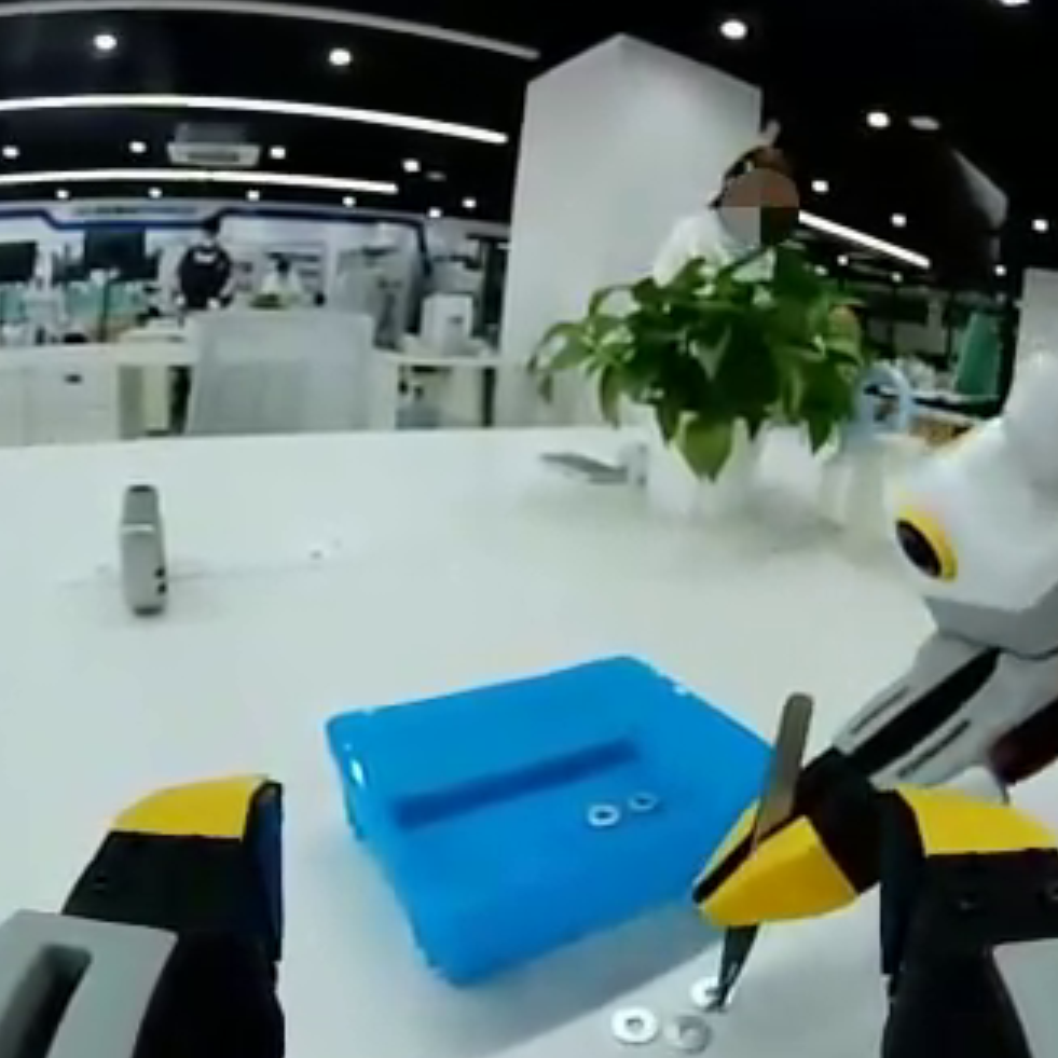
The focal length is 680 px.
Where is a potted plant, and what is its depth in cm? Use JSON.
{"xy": [739, 347], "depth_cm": 71.5}
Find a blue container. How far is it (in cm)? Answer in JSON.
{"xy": [473, 784], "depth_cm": 29.9}
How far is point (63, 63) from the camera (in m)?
2.824
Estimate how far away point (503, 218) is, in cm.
515.6
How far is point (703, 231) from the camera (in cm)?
164.6
